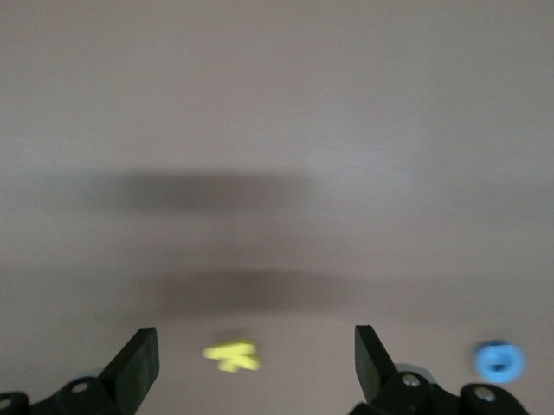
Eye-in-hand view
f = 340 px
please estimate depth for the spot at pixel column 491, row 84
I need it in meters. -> approx. 0.246 meters
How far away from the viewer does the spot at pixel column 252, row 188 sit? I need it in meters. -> approx. 0.253 meters
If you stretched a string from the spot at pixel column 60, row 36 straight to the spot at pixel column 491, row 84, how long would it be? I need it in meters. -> approx. 0.319 meters
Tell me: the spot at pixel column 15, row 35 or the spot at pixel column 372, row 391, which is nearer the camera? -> the spot at pixel column 372, row 391
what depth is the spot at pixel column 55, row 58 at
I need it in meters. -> approx. 0.243 meters
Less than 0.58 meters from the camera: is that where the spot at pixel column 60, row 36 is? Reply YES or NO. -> YES
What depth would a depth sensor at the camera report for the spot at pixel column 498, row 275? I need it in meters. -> approx. 0.260 meters
